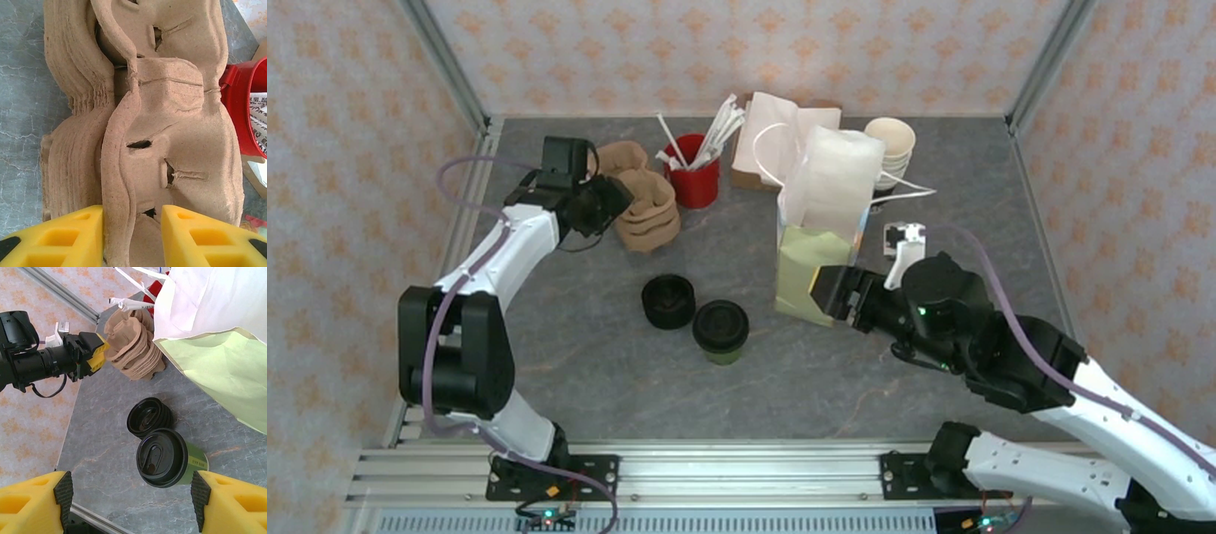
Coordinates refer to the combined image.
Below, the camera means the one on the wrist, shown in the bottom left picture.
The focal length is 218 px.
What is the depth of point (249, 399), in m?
0.185
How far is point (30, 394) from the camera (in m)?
0.759
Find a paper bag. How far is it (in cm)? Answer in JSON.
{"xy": [240, 378], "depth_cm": 17.1}
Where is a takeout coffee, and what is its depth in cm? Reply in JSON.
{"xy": [164, 459], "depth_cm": 30.9}
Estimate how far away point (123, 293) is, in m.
0.813
